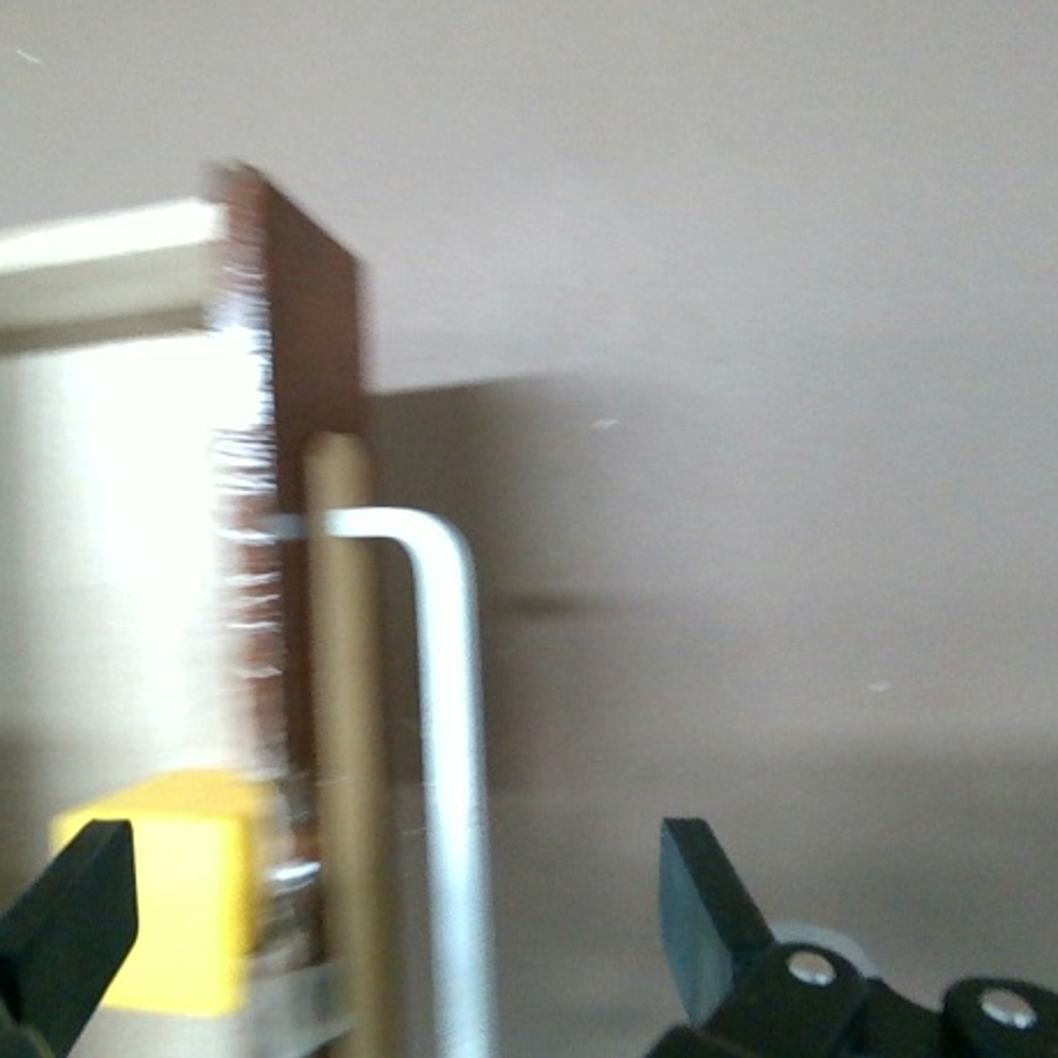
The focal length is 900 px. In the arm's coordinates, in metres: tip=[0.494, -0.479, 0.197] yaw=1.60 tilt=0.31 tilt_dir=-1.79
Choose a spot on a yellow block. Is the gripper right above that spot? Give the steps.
Yellow block: at (197, 817)
Going straight down, the gripper lands at: (576, 660)
Offset right in the image ≈ -0.063 m
Offset up in the image ≈ -0.010 m
Image right, in the arm's axes = (cos(yaw), sin(yaw)) = (cos(1.60), sin(1.60)) = (-0.029, 1.000)
Image up, in the arm's axes = (-sin(yaw), cos(yaw)) = (-1.000, -0.029)
Move = offset right × image right + offset up × image up = -0.063 × (-0.029, 1.000) + (-0.010) × (-1.000, -0.029) = (0.012, -0.063) m
New position = tip + move = (0.494, -0.479) + (0.012, -0.063) = (0.506, -0.542) m
Distance to move = √(0.012² + (-0.063)²) = 0.064 m
Lined up (within 0.02 m)? 0.064 ≥ 0.02, so no
